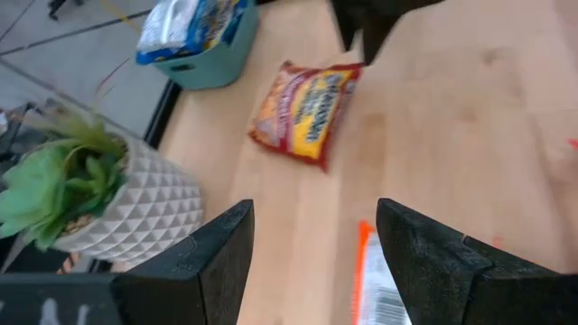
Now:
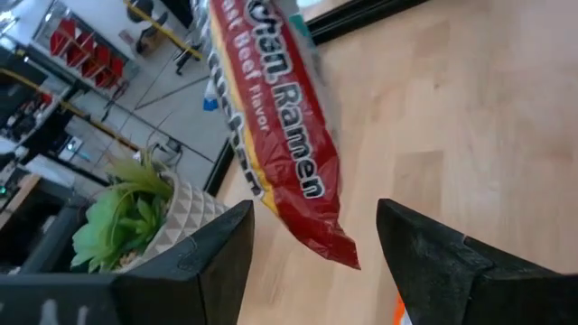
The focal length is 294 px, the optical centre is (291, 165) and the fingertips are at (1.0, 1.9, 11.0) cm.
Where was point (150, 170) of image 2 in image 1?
[98, 125]
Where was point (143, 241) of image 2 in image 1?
[99, 202]
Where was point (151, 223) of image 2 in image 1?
[106, 182]
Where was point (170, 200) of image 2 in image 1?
[123, 159]
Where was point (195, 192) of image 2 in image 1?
[148, 150]
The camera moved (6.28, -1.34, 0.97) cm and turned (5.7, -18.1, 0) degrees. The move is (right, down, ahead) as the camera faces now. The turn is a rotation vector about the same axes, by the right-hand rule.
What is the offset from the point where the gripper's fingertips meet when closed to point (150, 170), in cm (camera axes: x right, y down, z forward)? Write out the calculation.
Match in image 1: (98, 125)
Lens distortion: small
Corrected for the turn = (98, 125) rotated by (-5.7, 18.1, 0) degrees = (212, 158)
Disparity in x = 212 - 150 = 62 px
Pixels from centre = 212 - 291 = -79 px
Depth = (focal length * move right - pixels from centre * move ahead) / disparity = (294 * 6.28 - (-79) * 0.97) / 62 = (1846.32 - (-76.63)) / 62 = 1922.95 / 62 = 31.0 cm
Right of the camera = (x - centre x) * depth / focal length = (150 - 291) * 31.0 / 294 = -14.9 cm
Down from the camera = (y - centre y) * depth / focal length = (170 - 165) * 31.0 / 294 = 0.5 cm
Offset = (right, down, depth) - fingertips = (-14.9, 0.5, 31.0) - (1.0, 1.9, 11.0) = (-15.9, -1.4, 20.0) cm
Would the fingertips close on that exact spot? no
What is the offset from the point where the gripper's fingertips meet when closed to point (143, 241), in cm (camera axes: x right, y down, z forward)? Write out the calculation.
Match in image 1: (99, 202)
Lens distortion: small
Corrected for the turn = (99, 202) rotated by (-5.7, 18.1, 0) degrees = (210, 225)
Disparity in x = 210 - 143 = 67 px
Pixels from centre = 210 - 291 = -81 px
Depth = (focal length * move right - pixels from centre * move ahead) / disparity = (294 * 6.28 - (-81) * 0.97) / 67 = (1846.32 - (-78.57)) / 67 = 1924.89 / 67 = 28.7 cm
Right of the camera = (x - centre x) * depth / focal length = (143 - 291) * 28.7 / 294 = -14.4 cm
Down from the camera = (y - centre y) * depth / focal length = (241 - 165) * 28.7 / 294 = 7.4 cm
Offset = (right, down, depth) - fingertips = (-14.4, 7.4, 28.7) - (1.0, 1.9, 11.0) = (-15.4, 5.5, 17.7) cm
Would the fingertips close on that exact spot? no
